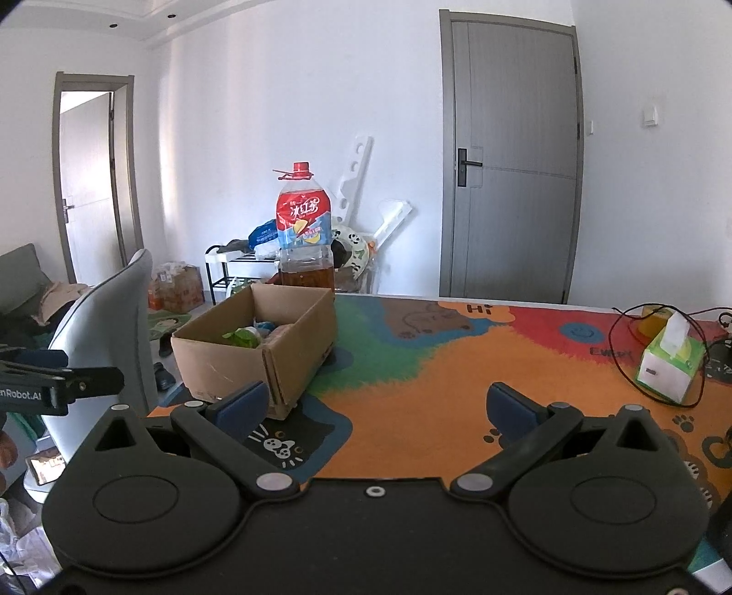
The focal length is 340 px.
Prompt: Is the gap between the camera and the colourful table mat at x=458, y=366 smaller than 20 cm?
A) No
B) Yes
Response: A

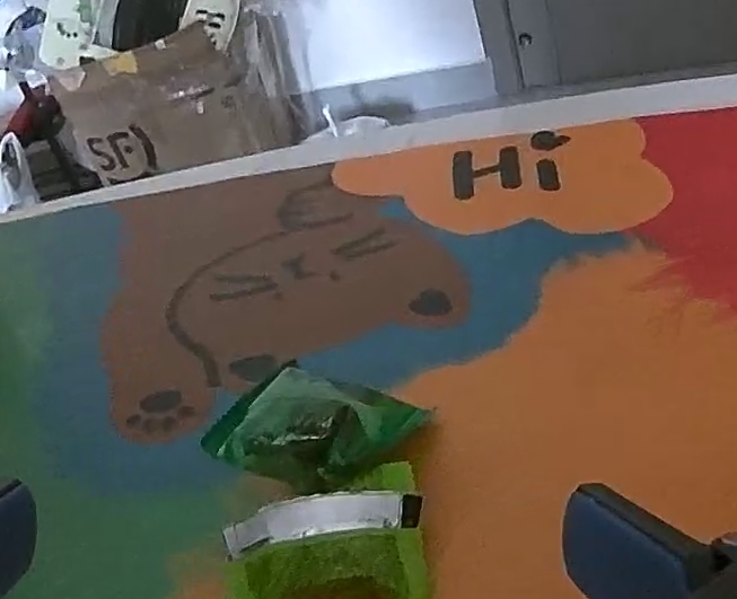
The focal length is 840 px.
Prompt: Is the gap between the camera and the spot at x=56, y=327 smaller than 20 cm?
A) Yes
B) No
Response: B

